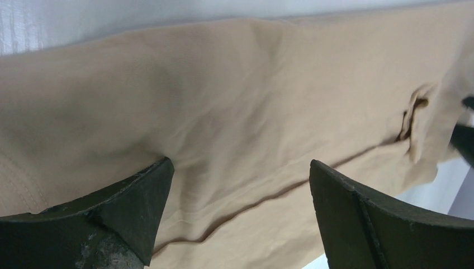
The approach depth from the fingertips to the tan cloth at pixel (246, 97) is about 44 mm.
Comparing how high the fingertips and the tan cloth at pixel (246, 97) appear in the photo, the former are lower.
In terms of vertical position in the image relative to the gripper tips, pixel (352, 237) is further down.
